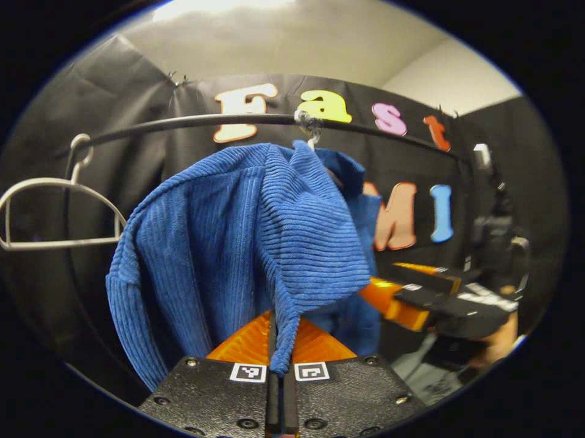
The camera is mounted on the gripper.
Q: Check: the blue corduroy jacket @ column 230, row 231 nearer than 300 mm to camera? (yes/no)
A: Yes
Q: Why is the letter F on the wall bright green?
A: The F isn't green; it's a pale peach or orange color.
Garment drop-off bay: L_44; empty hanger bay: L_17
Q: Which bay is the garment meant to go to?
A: Bay L_44
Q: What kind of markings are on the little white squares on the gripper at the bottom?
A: Black-and-white square marker patterns
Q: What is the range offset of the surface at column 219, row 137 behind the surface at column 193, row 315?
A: 532 mm
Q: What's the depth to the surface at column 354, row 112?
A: 701 mm
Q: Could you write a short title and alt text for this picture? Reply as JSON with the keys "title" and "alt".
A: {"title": "Garment on the Rail", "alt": "A fisheye view of a garment hanging from a rail, with a gripper in front and colorful letters on the dark wall behind."}
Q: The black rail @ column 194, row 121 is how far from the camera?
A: 192 mm
